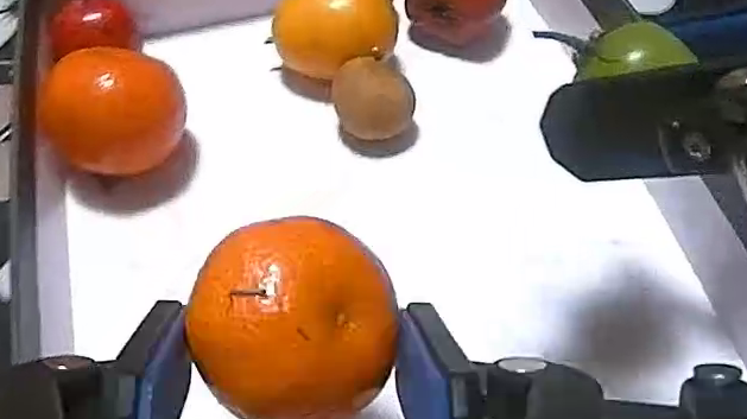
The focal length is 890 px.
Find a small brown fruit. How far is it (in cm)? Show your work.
Pixel: (372, 100)
Endpoints: (373, 57), (373, 150)
Apparent span = 150 - 57 = 93 px
Real span ≈ 2.7 cm
Distance from the camera = focal length × real span / apparent span = 890 × 2.7 / 93 = 25.8 cm
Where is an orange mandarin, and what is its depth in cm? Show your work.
Pixel: (292, 323)
Endpoints: (188, 343), (398, 305)
Apparent span = √((398 - 188)² + (343 - 305)²) = 213 px
Real span ≈ 3.5 cm
Distance from the camera = focal length × real span / apparent span = 890 × 3.5 / 213 = 14.6 cm
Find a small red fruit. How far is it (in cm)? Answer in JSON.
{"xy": [90, 23], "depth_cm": 27.7}
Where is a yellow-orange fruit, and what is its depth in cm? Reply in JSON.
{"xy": [336, 26], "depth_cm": 26.6}
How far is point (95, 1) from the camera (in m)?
0.28
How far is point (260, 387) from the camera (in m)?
0.14
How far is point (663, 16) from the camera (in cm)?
30.0
